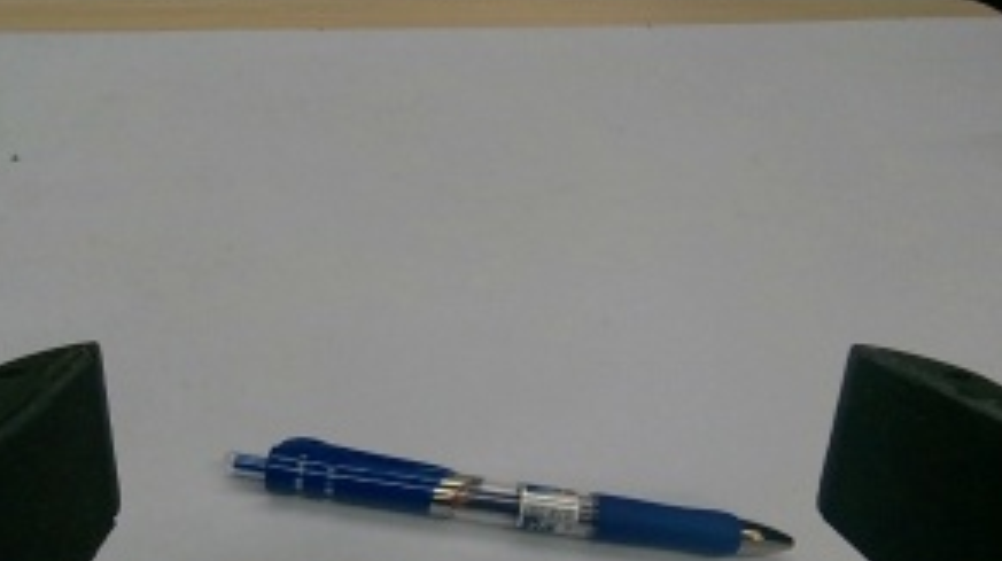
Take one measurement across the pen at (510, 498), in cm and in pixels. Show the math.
Real size ~ 15.3 cm
Edges: (232, 457), (791, 540)
Size in pixels = sqrt((791 - 232)**2 + (540 - 457)**2) = 565 px
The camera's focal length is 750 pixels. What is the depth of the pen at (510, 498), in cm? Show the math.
Depth = focal length * real size / size in pixels = 750 * 15.3 / 565 = 20.3 cm
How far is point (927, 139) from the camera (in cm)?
39.5
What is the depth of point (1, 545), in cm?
6.9
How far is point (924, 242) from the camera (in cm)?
32.5
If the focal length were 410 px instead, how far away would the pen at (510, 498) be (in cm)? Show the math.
Depth = focal length * real size / size in pixels = 410 * 15.3 / 565 = 11.1 cm
